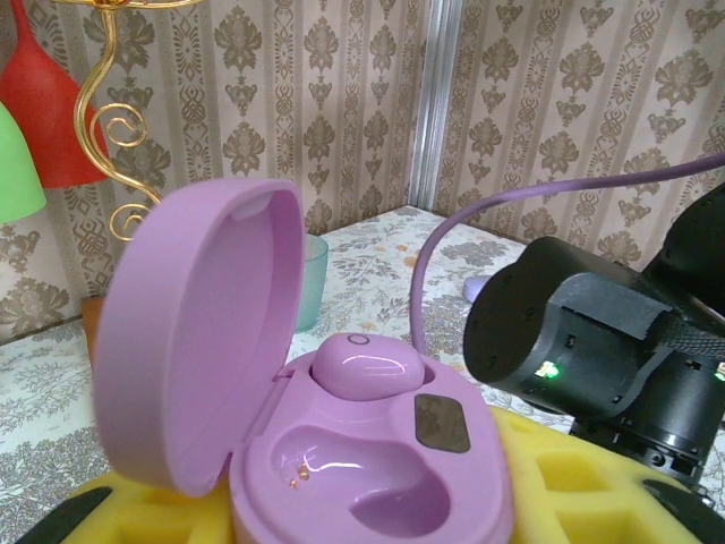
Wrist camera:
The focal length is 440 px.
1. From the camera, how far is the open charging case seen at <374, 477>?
The open charging case seen at <374, 477> has a depth from the camera of 6 cm.
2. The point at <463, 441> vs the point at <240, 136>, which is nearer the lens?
Of the point at <463, 441> and the point at <240, 136>, the camera is closer to the point at <463, 441>.
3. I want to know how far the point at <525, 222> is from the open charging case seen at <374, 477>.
A string stretched from the point at <525, 222> to the open charging case seen at <374, 477> would measure 84 cm.
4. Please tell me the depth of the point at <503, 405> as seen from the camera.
By my estimate, the point at <503, 405> is 43 cm from the camera.
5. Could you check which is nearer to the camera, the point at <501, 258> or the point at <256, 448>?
In this photo, of the point at <501, 258> and the point at <256, 448>, the one closer to the camera is the point at <256, 448>.
